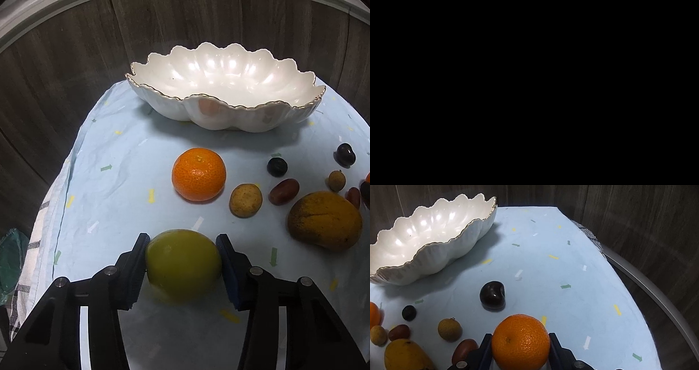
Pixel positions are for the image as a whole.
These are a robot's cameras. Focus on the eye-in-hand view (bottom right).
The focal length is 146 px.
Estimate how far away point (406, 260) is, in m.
0.21
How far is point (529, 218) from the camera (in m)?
0.30
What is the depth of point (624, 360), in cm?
11.0
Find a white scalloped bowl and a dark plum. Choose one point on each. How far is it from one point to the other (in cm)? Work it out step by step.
White scalloped bowl: at (435, 259), depth ≈ 14.0 cm
Dark plum: at (492, 295), depth ≈ 14.2 cm
Offset across the image ≈ 8.0 cm
Depth offset = 14.2 − 14.0 = 0.2 cm
Total distance = √(offset across the image² + depth offset²) = √(8.0² + 0.2²) = 8.0 cm
